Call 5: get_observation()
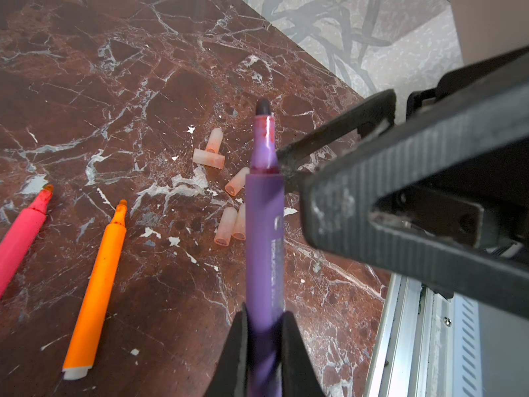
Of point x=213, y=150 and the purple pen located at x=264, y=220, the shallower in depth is the purple pen located at x=264, y=220.
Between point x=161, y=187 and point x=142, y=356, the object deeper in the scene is point x=161, y=187.
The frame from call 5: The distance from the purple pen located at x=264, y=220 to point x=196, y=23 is 48.6 cm.
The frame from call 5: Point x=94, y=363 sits 15.5 cm from the camera.
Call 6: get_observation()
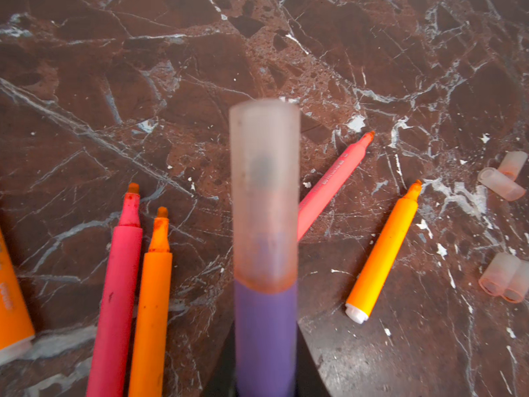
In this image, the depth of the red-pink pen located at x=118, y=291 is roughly 11.8 cm.
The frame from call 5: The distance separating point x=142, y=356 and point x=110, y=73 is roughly 30.5 cm.
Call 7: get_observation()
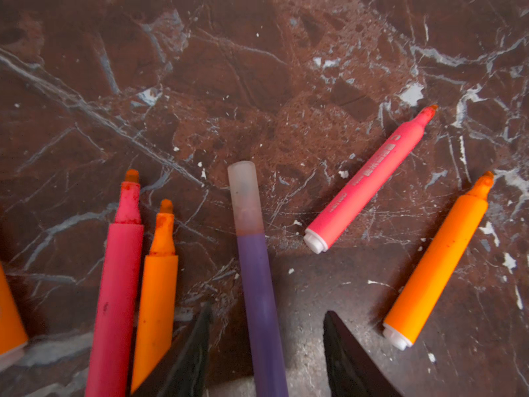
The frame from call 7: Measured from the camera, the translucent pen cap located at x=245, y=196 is 11.7 cm away.
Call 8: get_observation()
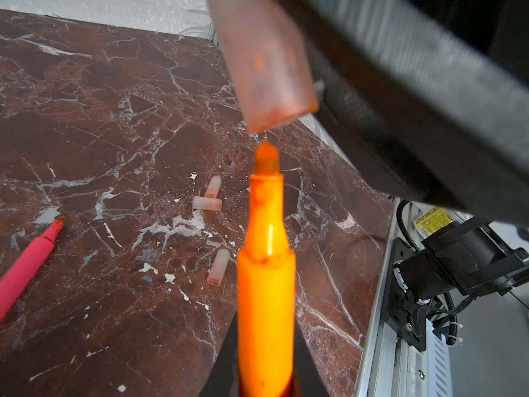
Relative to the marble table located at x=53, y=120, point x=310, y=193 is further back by 15.7 cm.
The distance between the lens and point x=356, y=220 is 44.8 cm.
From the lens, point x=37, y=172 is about 23.1 cm away.
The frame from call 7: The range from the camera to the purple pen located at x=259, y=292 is 11.0 cm.
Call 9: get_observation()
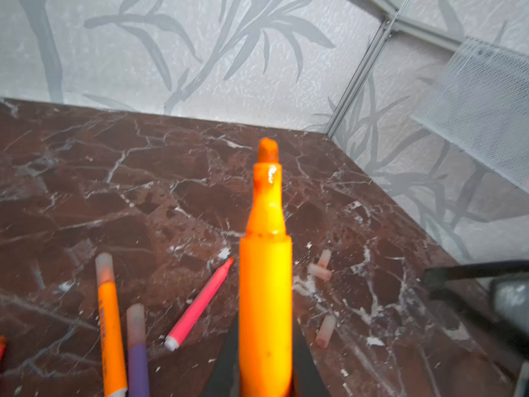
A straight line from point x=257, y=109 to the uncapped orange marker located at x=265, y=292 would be 68.2 cm long.
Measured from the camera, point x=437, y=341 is 35.2 cm away.
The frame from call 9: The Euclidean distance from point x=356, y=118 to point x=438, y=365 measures 70.5 cm.
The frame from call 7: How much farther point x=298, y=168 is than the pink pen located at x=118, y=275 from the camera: 3.4 cm.
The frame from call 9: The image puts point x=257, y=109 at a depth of 68.2 cm.
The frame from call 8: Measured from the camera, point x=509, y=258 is 25.8 cm away.
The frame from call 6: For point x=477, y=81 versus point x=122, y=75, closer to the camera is point x=122, y=75.
